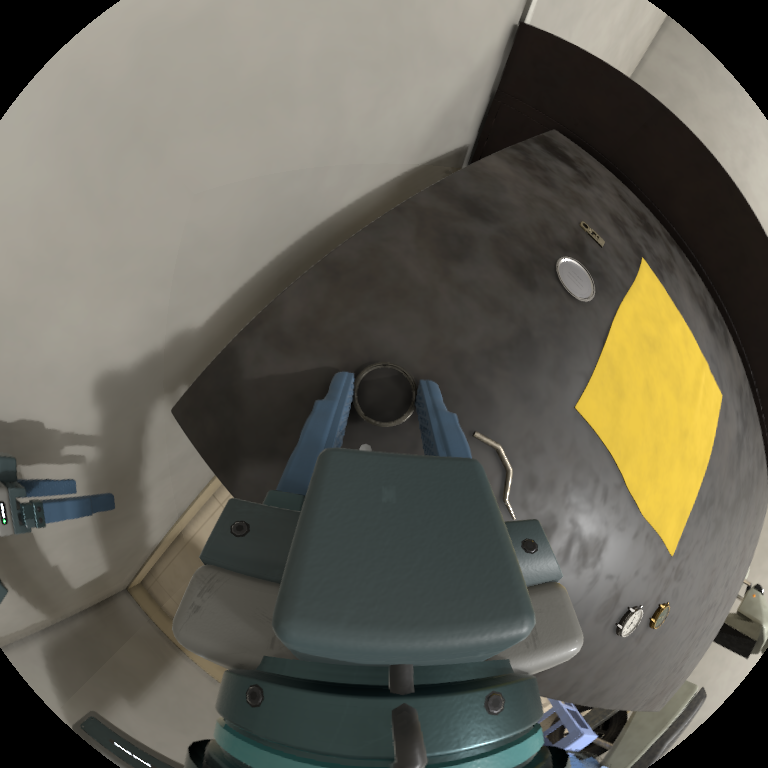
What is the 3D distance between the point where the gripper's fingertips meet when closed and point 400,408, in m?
0.016

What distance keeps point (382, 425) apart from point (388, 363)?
0.125 ft

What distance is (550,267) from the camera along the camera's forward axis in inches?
8.04

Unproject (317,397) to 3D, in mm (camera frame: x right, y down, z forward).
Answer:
(-42, 8, 173)

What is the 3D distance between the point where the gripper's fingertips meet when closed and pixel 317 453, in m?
0.081

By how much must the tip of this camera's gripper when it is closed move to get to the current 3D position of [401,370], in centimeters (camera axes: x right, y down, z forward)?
(1.0, -1.1, 0.5)

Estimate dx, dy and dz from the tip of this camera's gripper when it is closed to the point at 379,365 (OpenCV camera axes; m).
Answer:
(-0.004, -0.014, 0.004)

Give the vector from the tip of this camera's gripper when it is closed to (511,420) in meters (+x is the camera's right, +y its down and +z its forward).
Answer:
(0.085, 0.022, 0.007)

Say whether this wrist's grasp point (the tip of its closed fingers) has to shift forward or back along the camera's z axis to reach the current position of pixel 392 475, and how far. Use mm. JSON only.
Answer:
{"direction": "back", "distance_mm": 124}

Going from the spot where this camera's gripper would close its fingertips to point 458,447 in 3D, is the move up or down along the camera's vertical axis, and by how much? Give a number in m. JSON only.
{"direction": "down", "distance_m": 0.022}

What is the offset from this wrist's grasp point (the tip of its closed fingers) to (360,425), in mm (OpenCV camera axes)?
(-15, 23, 2)

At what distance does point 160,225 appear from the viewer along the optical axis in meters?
0.173

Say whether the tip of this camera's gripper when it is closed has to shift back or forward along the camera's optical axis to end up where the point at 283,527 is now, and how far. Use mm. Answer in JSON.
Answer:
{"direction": "back", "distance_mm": 115}

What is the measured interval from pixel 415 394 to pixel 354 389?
1.46 inches

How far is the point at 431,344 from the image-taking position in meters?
0.183

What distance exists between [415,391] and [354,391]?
0.121 feet

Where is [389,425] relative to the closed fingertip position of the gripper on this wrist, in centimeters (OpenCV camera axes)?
(0.2, 2.2, -0.3)

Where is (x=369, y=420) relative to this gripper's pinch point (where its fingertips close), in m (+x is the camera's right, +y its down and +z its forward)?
(-0.009, 0.019, -0.003)

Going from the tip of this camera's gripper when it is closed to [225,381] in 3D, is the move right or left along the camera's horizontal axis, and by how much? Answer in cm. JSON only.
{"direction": "left", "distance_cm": 10.9}

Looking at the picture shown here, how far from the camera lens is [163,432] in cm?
39.4
